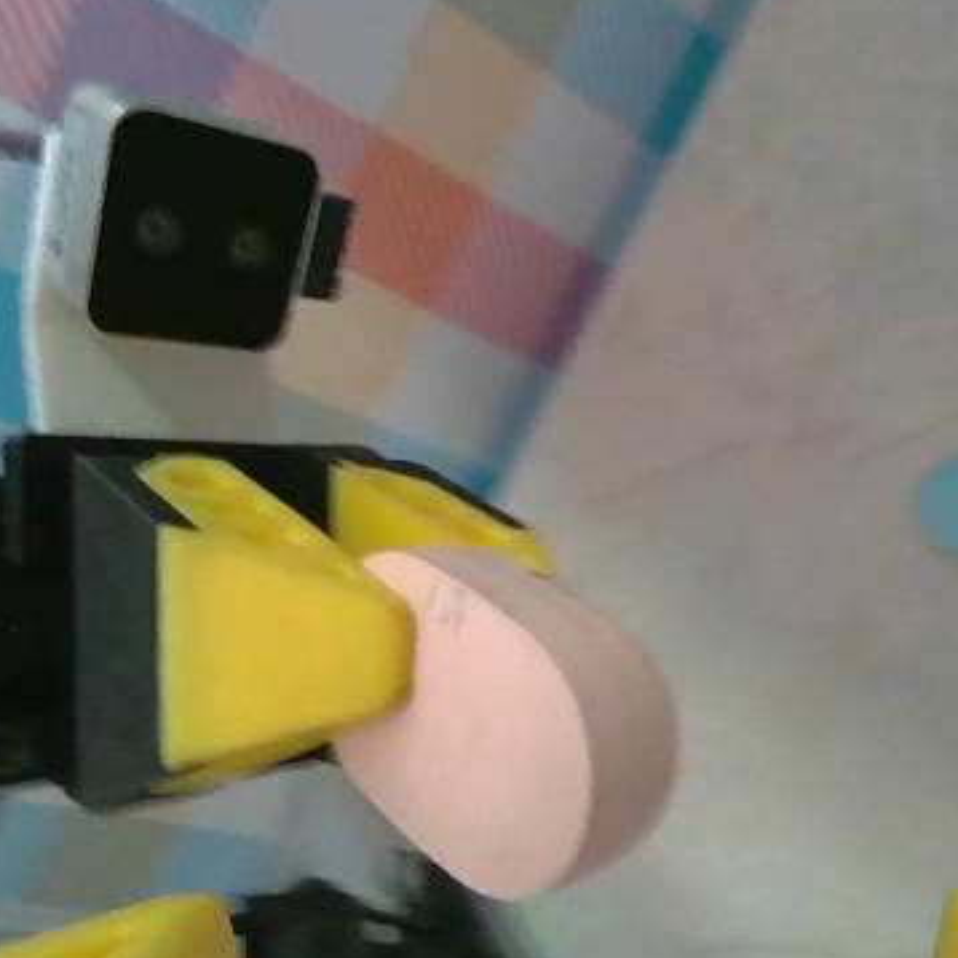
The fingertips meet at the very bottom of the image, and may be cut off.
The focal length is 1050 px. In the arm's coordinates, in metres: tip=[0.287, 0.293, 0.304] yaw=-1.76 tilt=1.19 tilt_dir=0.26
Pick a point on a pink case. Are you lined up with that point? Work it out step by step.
Pink case: at (525, 734)
Going straight down, the gripper lands: right of the picture
Offset right in the picture ≈ -0.026 m
Offset up in the picture ≈ 0.031 m
Picture right, in the arm's axes = (cos(yaw), sin(yaw)) = (cos(-1.76), sin(-1.76)) = (-0.188, -0.982)
Picture up, in the arm's axes = (-sin(yaw), cos(yaw)) = (0.982, -0.188)
Move = offset right × picture right + offset up × picture up = -0.026 × (-0.188, -0.982) + 0.031 × (0.982, -0.188) = (0.035, 0.020) m
Goal = tip + move = (0.287, 0.293) + (0.035, 0.020) = (0.322, 0.313) m
Distance to move = √(0.035² + 0.020²) = 0.040 m
Lined up (within 0.02 m)? 0.040 ≥ 0.02, so no
